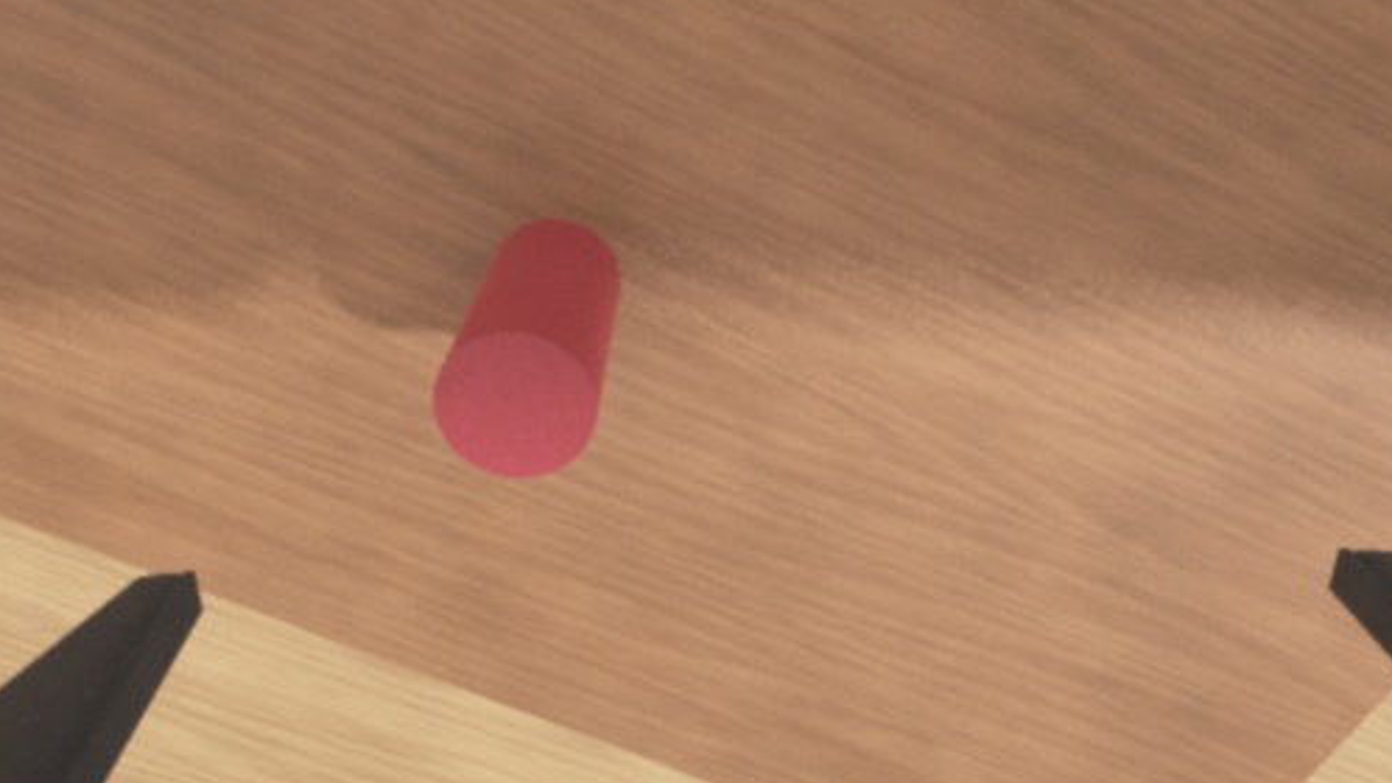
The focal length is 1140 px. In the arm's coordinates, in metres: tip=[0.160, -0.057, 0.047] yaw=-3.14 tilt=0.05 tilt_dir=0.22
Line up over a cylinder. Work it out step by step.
Cylinder: pixel (532, 353)
Spot straight below the gripper: (739, 214)
Offset right in the image ≈ -0.031 m
Offset up in the image ≈ -0.005 m
Image right, in the arm's axes = (cos(yaw), sin(yaw)) = (cos(-3.14), sin(-3.14)) = (-1.000, -0.002)
Image up, in the arm's axes = (-sin(yaw), cos(yaw)) = (0.002, -1.000)
Move = offset right × image right + offset up × image up = -0.031 × (-1.000, -0.002) + (-0.005) × (0.002, -1.000) = (0.031, 0.005) m
Goal = tip + move = (0.160, -0.057) + (0.031, 0.005) = (0.191, -0.052) m
Distance to move = √(0.031² + 0.005²) = 0.031 m
Already lined up (within 0.02 m)? 0.031 ≥ 0.02, so no
